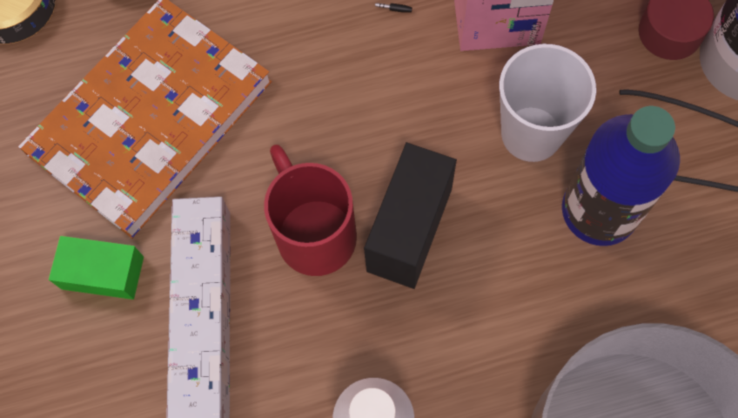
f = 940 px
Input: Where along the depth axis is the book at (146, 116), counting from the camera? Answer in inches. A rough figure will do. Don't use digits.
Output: Thirty-two inches.
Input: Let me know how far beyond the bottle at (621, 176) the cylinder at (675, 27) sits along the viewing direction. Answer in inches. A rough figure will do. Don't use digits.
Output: Six inches.
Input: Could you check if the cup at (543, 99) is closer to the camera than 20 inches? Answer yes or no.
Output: No.
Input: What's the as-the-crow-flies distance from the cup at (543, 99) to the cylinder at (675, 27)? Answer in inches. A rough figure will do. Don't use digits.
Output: Five inches.
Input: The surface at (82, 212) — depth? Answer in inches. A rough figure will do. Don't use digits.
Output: Thirty-two inches.
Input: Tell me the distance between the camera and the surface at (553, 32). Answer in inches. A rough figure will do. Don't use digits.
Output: Thirty-four inches.
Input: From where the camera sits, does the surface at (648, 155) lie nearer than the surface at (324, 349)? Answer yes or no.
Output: Yes.
